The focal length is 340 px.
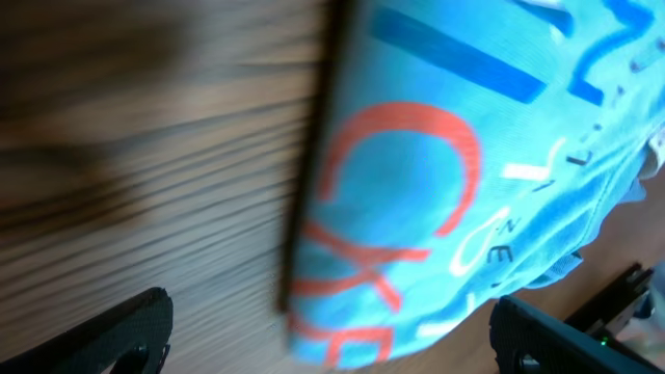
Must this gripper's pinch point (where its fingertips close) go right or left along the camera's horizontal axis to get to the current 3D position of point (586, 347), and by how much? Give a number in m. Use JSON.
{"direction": "right", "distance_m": 0.049}

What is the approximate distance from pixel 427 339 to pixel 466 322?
0.390 feet

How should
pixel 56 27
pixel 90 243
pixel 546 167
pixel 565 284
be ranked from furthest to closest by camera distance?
pixel 565 284
pixel 546 167
pixel 90 243
pixel 56 27

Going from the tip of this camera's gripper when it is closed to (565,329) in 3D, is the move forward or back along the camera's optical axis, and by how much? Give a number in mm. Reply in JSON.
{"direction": "back", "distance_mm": 25}

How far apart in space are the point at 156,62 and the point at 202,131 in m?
0.023

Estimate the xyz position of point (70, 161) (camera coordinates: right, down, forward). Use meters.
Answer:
(-0.073, -0.007, 0.092)

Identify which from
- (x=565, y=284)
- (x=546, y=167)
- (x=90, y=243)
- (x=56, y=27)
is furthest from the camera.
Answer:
(x=565, y=284)

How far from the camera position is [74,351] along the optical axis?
61mm

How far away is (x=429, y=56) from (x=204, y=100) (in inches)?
2.65

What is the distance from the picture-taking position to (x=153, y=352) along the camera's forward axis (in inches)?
3.43

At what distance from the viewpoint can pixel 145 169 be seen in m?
0.103

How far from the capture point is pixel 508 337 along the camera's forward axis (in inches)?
3.41

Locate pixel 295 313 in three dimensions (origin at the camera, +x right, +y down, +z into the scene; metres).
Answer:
(-0.016, 0.054, 0.146)

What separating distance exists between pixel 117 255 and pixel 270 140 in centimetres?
6.2

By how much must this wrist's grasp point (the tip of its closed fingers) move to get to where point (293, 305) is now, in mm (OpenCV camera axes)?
(-16, 17, 51)

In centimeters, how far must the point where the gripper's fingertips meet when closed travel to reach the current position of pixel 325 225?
3.6

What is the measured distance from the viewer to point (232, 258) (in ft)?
0.431

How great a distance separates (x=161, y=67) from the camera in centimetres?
9.3

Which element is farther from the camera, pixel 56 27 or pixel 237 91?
pixel 237 91

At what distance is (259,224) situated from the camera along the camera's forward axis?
13.1 cm

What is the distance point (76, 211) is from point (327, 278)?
85 mm

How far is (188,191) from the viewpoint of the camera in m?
0.112

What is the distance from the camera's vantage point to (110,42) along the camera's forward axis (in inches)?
3.37

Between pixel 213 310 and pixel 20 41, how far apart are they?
4.17 inches

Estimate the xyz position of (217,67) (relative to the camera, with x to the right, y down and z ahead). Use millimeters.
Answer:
(-34, -36, 100)

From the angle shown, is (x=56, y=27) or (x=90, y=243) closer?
(x=56, y=27)

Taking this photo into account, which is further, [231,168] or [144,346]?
[231,168]
